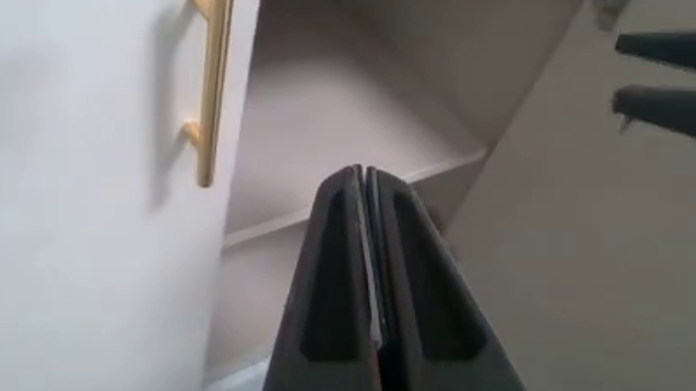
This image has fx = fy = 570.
[request] How far away from the viewer does the spot at (675, 149) sit in m?
[reply] 0.552
[request] How far away from the viewer does the spot at (34, 37) sit in m?
[reply] 0.259
[request] Compared to the spot at (217, 231), how much farther from the lens is the spot at (595, 77) in m?
[reply] 0.114
[request] Tell me if the spot at (51, 276) is beyond 0.91m from the camera.
[reply] no
[request] Is the gap between the camera and the spot at (428, 14) smaller than 2m?
[reply] yes
[request] Find the depth of the spot at (407, 7). Report lengths in m.
[reply] 0.735
[request] How much distance lies between the spot at (51, 276) and the spot at (407, 7), point to point in m?
[reply] 0.537
